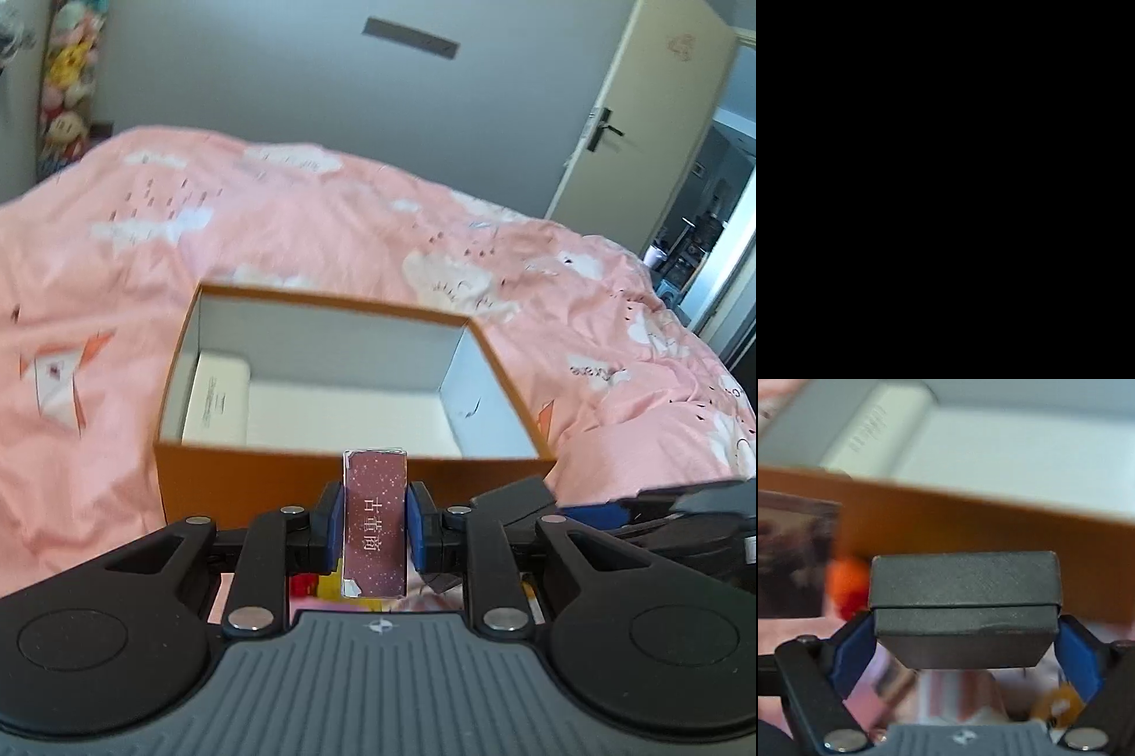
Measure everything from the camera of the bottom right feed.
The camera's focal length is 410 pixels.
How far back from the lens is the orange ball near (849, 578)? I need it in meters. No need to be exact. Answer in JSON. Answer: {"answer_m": 0.30}
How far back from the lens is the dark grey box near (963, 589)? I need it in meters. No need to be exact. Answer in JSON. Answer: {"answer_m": 0.14}
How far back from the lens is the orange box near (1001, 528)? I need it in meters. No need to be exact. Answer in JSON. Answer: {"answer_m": 0.21}
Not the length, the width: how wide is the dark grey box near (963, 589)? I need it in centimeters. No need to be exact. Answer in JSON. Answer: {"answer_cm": 6}
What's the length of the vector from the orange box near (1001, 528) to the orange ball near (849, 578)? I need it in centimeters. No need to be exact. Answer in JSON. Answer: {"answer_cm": 14}
